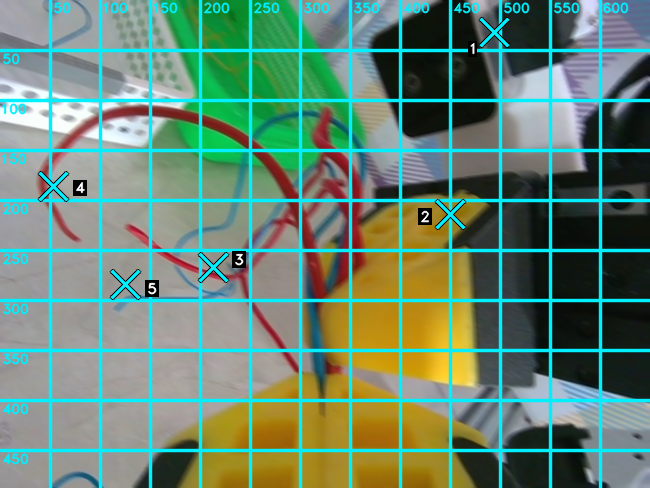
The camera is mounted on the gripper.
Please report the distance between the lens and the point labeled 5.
0.299 metres
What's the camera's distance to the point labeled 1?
0.124 metres
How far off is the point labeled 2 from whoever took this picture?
0.119 metres
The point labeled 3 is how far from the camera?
0.368 metres
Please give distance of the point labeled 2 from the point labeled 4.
0.302 metres
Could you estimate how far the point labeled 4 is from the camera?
0.299 metres
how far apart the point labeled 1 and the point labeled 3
0.300 metres
